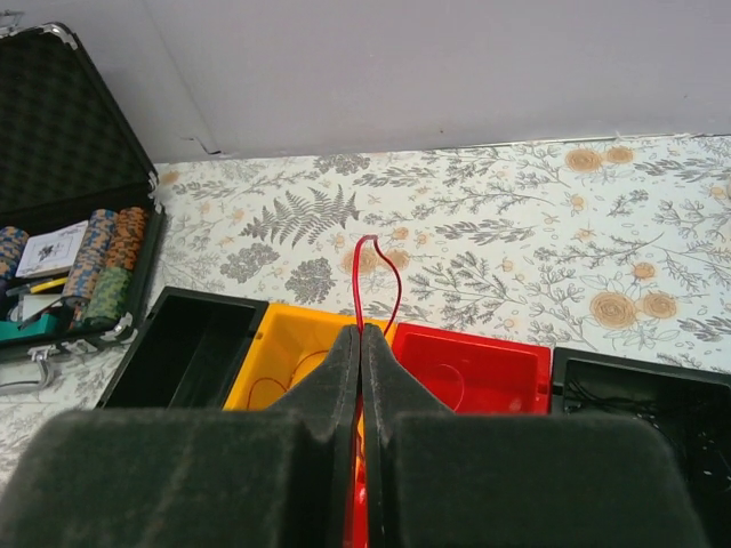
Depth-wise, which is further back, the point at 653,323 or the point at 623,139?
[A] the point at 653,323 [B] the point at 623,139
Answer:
[B]
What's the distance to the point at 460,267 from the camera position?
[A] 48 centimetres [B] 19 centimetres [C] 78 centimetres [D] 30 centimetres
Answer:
[A]
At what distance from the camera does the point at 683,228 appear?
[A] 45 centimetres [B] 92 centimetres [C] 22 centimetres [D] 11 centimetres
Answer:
[A]
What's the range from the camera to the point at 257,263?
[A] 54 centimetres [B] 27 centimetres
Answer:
[A]
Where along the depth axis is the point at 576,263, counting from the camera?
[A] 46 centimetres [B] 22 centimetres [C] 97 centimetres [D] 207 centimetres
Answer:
[A]
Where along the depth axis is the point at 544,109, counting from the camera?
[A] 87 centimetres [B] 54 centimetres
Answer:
[B]
